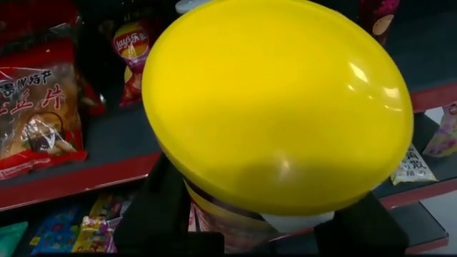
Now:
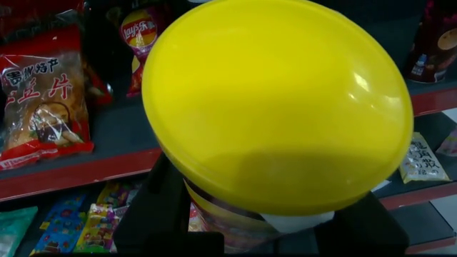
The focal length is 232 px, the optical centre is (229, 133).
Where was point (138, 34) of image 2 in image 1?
[130, 45]
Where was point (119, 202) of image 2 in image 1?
[113, 214]
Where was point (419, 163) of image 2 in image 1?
[407, 165]
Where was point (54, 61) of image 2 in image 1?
[47, 73]
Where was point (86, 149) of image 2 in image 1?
[79, 157]
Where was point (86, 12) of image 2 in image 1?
[79, 26]
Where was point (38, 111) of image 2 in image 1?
[31, 121]
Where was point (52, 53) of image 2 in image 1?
[45, 65]
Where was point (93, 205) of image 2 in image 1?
[85, 217]
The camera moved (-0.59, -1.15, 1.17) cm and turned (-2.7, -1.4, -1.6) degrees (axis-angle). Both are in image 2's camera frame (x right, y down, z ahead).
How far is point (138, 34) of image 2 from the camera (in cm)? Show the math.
In image 1: (130, 45)
Lens distortion: small
Corrected for the turn = (130, 45) rotated by (2.7, 1.4, 1.6) degrees = (137, 31)
Disparity in y = 31 - 34 = -3 px, too small to triangulate
Depth ≈ 46.9 cm
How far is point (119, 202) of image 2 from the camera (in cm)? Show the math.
In image 1: (113, 214)
Lens distortion: small
Corrected for the turn = (113, 214) rotated by (2.7, 1.4, 1.6) degrees = (120, 198)
Disparity in y = 198 - 202 = -4 px, too small to triangulate
Depth ≈ 79.2 cm
